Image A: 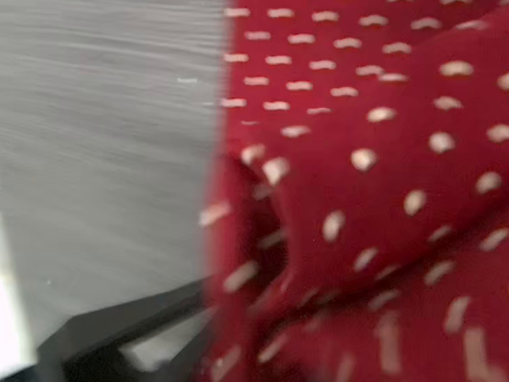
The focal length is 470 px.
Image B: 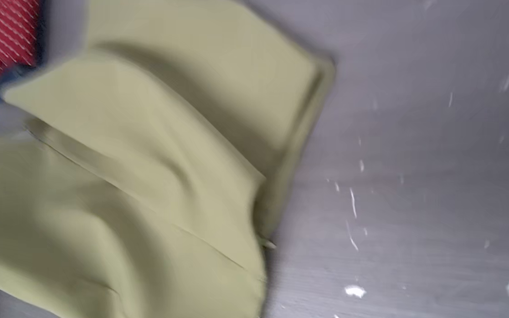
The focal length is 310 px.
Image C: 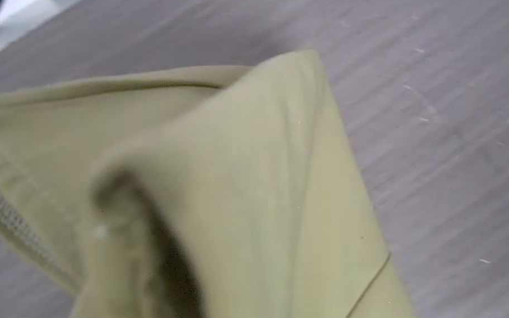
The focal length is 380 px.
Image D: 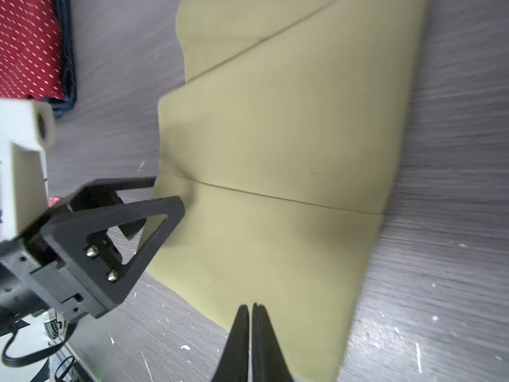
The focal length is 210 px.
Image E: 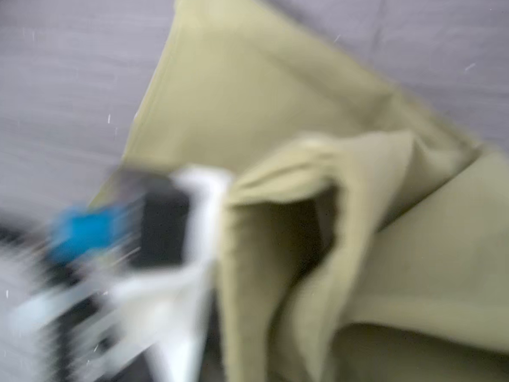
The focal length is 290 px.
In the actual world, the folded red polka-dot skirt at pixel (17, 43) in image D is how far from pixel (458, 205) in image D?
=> 23.8 in
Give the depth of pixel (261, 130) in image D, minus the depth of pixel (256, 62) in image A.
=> -1.0 in
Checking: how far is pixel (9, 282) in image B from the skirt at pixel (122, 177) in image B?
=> 5.3 in
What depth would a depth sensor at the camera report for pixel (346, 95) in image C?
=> 9.5 in
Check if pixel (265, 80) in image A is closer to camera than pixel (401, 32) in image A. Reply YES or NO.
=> NO
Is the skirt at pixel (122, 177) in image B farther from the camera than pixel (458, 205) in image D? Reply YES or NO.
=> YES
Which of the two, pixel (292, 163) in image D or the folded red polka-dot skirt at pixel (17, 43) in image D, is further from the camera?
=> the folded red polka-dot skirt at pixel (17, 43) in image D
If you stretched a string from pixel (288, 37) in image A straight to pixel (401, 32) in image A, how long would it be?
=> 1.6 in
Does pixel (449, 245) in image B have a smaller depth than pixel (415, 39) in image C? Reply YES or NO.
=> YES
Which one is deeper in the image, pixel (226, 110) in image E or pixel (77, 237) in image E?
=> pixel (226, 110) in image E
